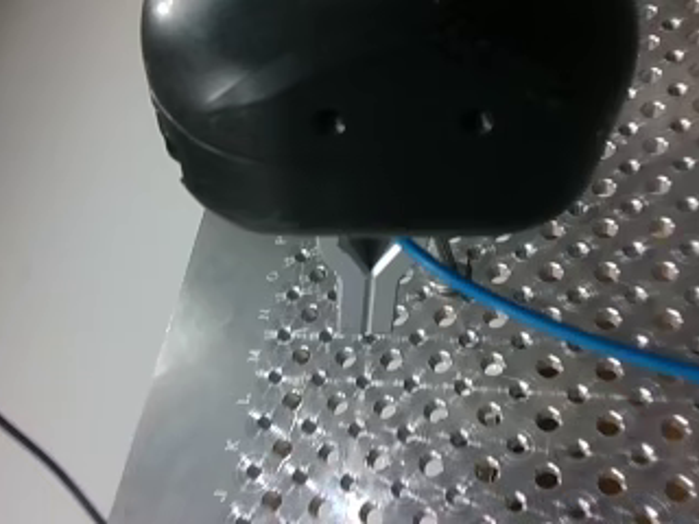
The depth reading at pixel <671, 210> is 27 cm.
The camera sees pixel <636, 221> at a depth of 27 cm.
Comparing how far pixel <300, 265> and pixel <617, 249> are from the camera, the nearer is pixel <617, 249>.
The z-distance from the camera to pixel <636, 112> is 30 cm.
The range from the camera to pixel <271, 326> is 30 cm.
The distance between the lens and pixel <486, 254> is 28 cm.
